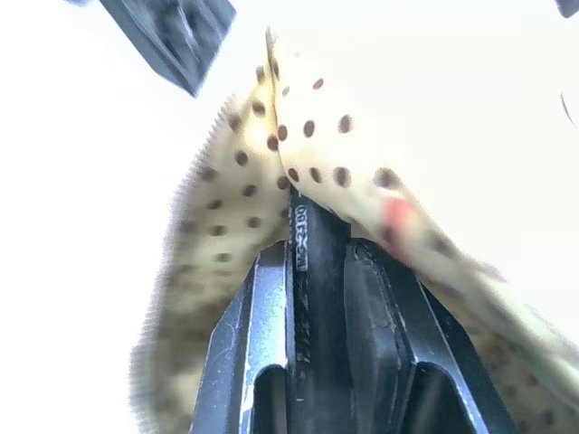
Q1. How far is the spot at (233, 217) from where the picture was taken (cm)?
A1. Somewhere near 9.6 centimetres.

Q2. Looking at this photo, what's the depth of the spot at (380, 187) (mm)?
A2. Approximately 75 millimetres.

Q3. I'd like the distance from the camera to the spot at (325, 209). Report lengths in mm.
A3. Estimated at 84 millimetres.

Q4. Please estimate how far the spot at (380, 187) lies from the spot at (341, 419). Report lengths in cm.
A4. 5.0 centimetres or so.

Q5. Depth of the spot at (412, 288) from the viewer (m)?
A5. It's roughly 0.068 metres from the lens.

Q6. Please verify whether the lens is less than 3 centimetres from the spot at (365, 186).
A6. no

